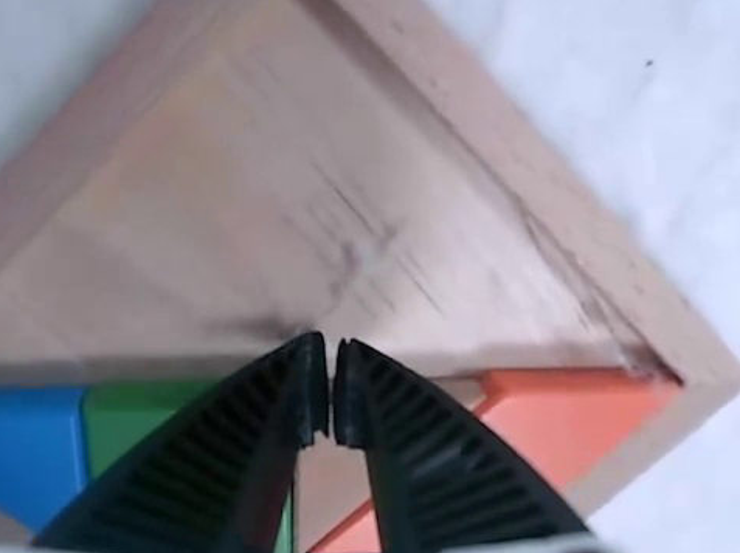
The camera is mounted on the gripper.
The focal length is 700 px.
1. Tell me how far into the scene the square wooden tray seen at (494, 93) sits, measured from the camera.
Looks like 10.7 cm.
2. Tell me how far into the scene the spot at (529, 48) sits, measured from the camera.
Looks like 11.2 cm.
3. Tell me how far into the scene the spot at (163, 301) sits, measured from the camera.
Looks like 11.6 cm.
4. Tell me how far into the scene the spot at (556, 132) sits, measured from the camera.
Looks like 11.7 cm.
